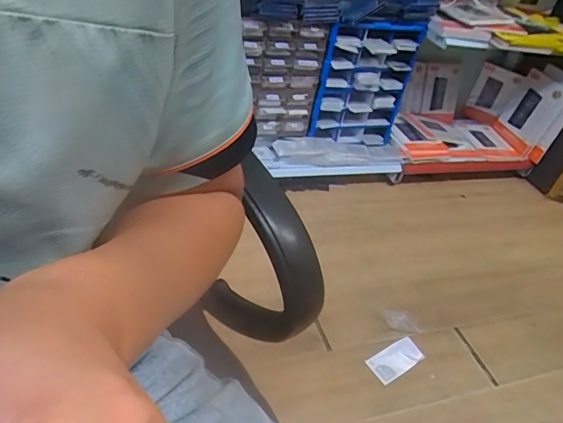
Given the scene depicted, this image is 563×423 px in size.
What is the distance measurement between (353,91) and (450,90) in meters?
0.761

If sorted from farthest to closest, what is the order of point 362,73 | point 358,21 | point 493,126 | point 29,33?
point 493,126 > point 362,73 > point 358,21 > point 29,33

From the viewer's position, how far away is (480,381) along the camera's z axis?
1160 mm

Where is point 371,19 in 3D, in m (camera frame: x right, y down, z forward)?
(0.298, -0.639, 1.544)

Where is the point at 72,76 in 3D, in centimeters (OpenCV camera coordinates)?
(-9.6, -6.2, 21.2)

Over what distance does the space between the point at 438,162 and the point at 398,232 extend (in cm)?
37.6

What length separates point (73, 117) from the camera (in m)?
0.219

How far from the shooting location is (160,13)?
223mm

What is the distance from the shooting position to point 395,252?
1605mm

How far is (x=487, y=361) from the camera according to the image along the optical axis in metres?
1.219

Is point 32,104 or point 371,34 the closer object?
point 32,104

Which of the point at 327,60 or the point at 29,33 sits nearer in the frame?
the point at 29,33

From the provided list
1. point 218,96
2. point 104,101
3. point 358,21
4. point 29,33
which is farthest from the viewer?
point 358,21

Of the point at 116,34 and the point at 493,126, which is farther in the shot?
the point at 493,126

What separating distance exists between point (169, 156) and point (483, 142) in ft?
6.526

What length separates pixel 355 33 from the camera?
5.177ft

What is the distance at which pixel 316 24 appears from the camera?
1.509 metres

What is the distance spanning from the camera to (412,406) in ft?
3.520

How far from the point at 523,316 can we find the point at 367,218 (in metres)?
0.614

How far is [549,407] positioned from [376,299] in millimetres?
492

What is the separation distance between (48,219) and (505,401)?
1.221 m

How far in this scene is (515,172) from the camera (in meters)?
2.075

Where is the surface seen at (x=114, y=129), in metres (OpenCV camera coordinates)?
(-0.084, -0.042, 0.235)
